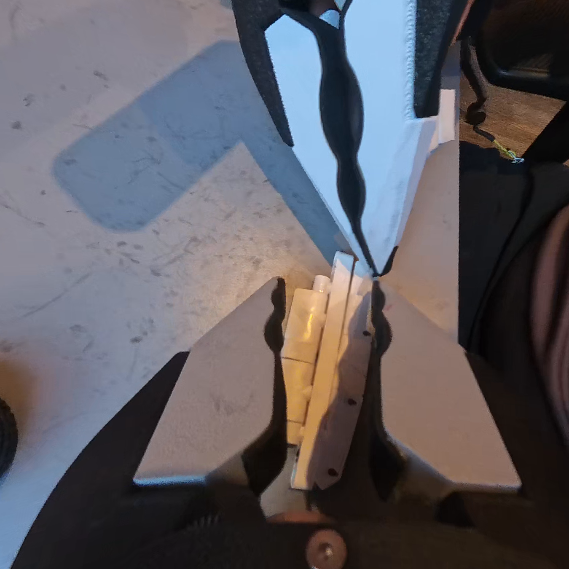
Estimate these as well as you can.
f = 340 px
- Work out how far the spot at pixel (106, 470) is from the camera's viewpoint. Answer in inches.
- It's 3 inches away.
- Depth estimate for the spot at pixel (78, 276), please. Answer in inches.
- That's 6 inches.
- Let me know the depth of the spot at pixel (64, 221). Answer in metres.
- The depth is 0.15 metres.
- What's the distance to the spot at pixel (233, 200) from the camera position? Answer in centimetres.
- Roughly 17 centimetres from the viewpoint.
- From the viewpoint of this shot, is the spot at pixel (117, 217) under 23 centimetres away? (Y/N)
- Y.
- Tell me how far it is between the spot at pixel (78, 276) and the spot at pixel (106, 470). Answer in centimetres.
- About 10 centimetres, straight-line.
